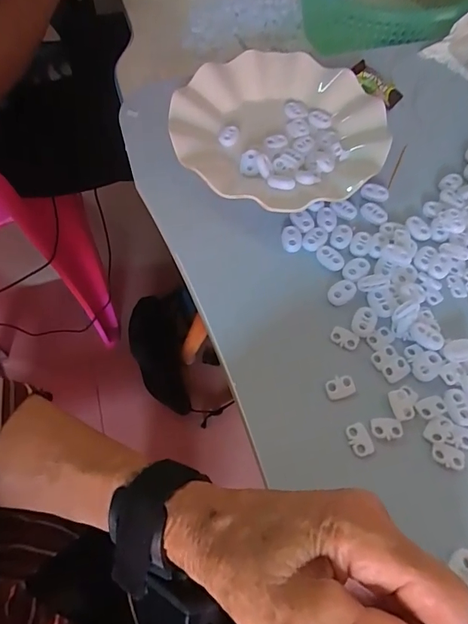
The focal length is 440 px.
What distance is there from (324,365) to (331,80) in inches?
10.52

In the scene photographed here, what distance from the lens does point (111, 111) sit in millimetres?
669

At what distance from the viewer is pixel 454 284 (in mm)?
309

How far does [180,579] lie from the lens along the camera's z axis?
23.7cm

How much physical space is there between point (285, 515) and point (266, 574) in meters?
0.02

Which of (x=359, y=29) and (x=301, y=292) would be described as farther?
(x=359, y=29)

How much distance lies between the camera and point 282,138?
14.19 inches

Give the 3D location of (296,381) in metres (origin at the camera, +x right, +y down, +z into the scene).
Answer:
(0.041, 0.044, 0.288)

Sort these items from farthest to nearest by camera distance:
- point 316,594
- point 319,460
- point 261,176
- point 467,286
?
point 261,176 > point 467,286 > point 319,460 > point 316,594

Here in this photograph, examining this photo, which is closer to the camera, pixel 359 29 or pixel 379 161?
pixel 379 161

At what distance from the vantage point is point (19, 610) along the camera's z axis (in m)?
0.30

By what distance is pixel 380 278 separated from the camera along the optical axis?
1.006 feet

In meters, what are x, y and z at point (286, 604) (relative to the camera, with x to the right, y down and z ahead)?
(0.020, 0.109, 0.174)

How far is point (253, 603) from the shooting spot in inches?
7.09

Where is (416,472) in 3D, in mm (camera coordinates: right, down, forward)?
(103, 90, 253)

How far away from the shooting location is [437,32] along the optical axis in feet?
1.48

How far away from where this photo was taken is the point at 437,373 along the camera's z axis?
10.92 inches

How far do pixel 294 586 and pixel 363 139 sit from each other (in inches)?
12.59

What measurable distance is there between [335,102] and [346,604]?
0.36m

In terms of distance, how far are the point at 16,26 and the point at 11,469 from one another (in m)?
0.62

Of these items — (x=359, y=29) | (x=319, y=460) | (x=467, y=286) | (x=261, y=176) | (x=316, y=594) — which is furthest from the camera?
(x=359, y=29)

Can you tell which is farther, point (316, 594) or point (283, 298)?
point (283, 298)

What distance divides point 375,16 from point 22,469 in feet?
1.70
